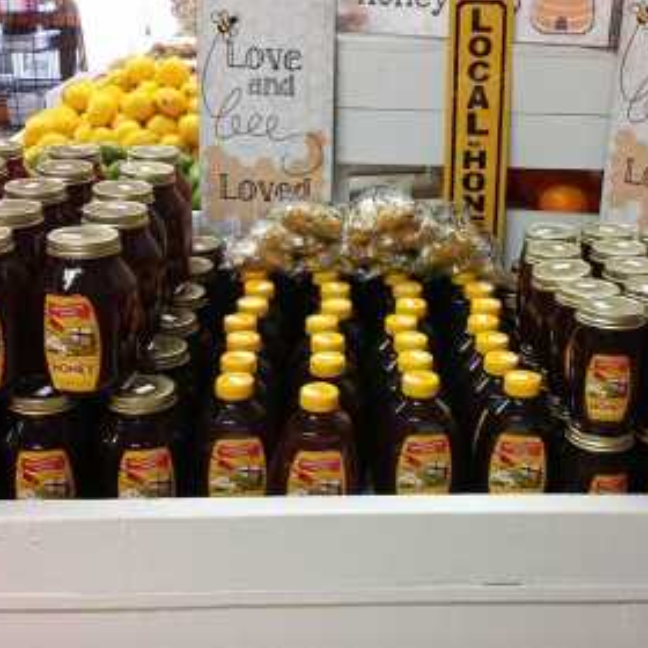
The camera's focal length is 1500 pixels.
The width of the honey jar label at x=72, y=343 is 0.05 m.
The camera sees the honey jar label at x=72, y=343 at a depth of 1.45 m.
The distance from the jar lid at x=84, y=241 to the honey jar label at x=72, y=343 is 0.10 m.
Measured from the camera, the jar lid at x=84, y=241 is 1.46 m away.
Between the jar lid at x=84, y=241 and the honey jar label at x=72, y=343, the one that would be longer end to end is the honey jar label.
